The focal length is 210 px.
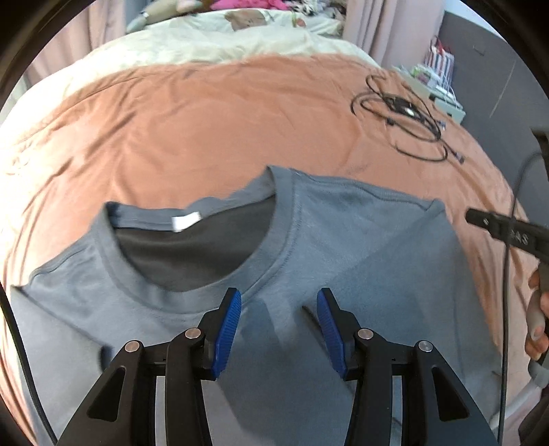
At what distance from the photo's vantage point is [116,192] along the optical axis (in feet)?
0.576

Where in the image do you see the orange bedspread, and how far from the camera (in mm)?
(206,120), 236 mm

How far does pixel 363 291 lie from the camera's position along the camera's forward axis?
0.474 feet

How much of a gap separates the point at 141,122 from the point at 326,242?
30.9 cm

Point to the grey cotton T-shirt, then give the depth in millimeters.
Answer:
(343,247), 161 millimeters

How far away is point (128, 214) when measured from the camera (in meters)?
0.162

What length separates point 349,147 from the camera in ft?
0.748

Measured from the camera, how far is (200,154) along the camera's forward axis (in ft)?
0.671

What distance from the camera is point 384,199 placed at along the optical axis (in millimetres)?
191

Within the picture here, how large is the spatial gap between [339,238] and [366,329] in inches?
3.84

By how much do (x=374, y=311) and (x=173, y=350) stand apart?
134mm

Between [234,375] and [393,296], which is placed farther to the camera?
[393,296]

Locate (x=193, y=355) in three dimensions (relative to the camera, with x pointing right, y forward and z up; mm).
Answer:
(-30, 66, -44)

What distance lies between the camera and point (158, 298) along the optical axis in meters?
0.130

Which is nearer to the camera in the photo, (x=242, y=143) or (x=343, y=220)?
(x=343, y=220)

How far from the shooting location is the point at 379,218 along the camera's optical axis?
17.9 cm

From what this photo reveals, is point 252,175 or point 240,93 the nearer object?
point 252,175

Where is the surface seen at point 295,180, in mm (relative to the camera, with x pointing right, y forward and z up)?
(18, 183, 50)

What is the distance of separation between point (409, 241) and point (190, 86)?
400 mm
